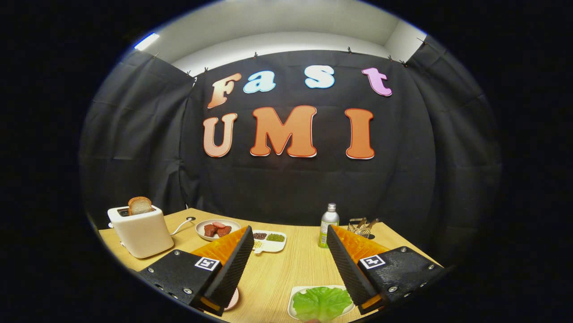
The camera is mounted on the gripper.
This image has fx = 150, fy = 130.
Between the white divided dish at 270,242 and the wooden table at 278,273, the one closer to the camera is the wooden table.
The z-distance from the camera to pixel 263,215 is 82.5 centimeters.
From the viewpoint of this photo, the round plate at 217,229 is 50.1 centimeters away.
